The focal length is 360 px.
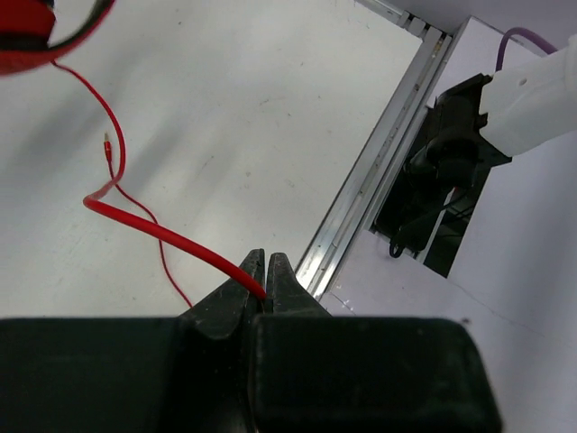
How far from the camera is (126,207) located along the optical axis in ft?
1.31

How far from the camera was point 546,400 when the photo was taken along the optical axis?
414 millimetres

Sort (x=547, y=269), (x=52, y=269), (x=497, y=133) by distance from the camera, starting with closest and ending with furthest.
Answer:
(x=497, y=133) < (x=52, y=269) < (x=547, y=269)

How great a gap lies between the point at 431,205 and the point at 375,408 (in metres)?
0.45

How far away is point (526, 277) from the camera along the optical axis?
1.489 feet

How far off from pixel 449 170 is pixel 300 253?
0.18 metres

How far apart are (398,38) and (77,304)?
0.55 metres

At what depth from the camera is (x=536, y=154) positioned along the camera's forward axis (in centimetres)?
50.8

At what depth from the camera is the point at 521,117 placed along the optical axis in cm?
28.6

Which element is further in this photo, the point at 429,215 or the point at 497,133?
the point at 429,215

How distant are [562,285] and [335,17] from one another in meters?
0.48

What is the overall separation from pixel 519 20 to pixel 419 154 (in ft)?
0.99

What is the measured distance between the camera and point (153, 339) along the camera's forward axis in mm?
34

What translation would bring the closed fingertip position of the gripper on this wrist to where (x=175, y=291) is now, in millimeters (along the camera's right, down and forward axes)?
(-110, 61, 235)

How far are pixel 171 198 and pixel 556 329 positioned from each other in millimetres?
501

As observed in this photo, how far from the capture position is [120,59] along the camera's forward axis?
447 mm

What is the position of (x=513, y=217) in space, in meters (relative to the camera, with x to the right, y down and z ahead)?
(0.314, -0.003, 0.474)

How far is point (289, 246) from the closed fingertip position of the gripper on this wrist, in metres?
0.27

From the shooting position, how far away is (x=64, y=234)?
383mm

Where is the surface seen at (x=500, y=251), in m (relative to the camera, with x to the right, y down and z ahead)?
(0.286, 0.041, 0.458)

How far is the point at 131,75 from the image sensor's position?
44.4 cm

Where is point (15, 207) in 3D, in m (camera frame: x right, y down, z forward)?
(-0.290, -0.013, 0.382)

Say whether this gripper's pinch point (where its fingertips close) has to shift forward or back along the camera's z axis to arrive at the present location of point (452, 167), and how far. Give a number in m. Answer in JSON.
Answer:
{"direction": "forward", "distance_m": 0.194}

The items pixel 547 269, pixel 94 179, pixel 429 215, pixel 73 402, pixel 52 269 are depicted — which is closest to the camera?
pixel 73 402

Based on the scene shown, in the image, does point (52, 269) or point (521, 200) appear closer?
point (52, 269)

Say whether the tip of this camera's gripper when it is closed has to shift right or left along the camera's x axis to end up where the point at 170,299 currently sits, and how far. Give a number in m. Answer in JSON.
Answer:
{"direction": "left", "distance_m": 0.114}
